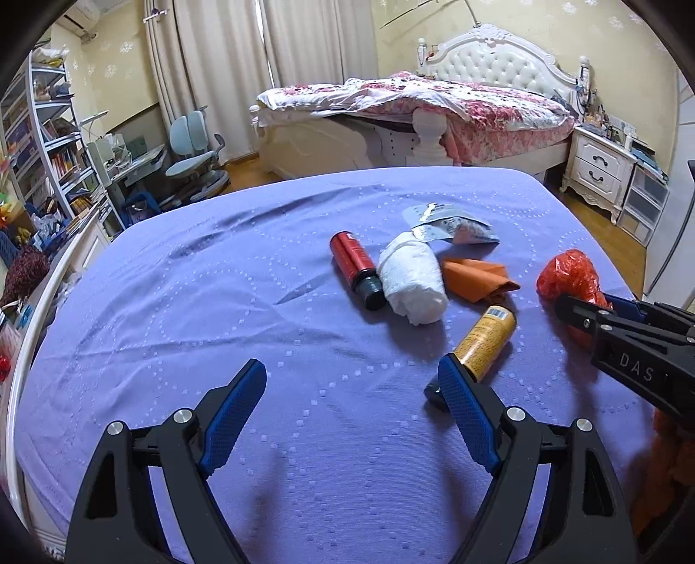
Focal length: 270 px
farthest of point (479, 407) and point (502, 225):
point (502, 225)
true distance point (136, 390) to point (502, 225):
36.0 cm
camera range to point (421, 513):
9.1 cm
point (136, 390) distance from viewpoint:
14.9 cm
